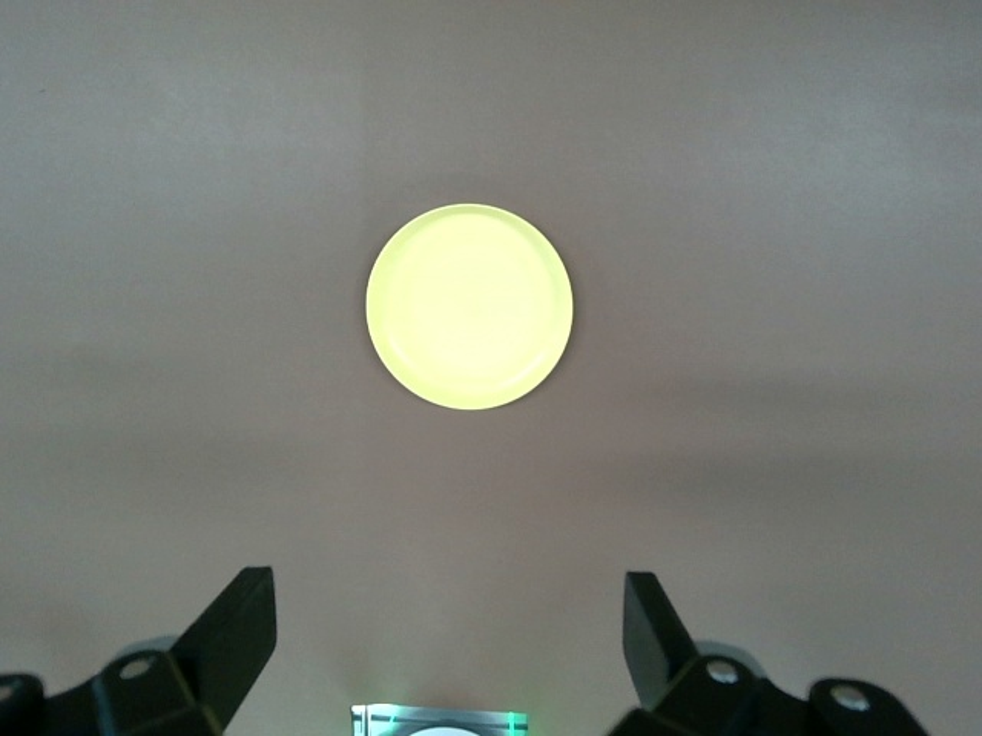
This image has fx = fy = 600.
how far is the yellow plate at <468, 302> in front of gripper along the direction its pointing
15.5 in

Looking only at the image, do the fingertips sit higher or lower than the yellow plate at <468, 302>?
Lower

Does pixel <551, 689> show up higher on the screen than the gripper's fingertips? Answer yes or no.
No

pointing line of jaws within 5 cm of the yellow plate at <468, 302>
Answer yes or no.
No

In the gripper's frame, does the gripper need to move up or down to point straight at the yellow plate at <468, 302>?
Up

